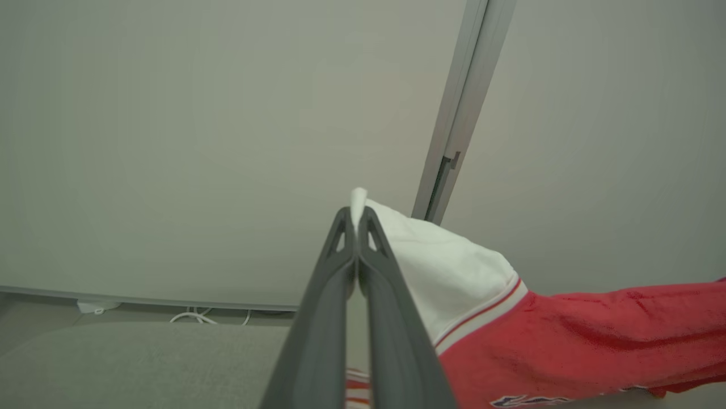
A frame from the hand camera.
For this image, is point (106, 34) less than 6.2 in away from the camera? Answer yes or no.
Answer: no
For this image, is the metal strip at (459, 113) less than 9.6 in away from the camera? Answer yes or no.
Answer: no
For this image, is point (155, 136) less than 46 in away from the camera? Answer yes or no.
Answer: yes
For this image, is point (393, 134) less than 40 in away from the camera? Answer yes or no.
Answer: yes
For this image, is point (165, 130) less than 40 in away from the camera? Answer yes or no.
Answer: yes
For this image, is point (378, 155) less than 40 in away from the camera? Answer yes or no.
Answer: yes
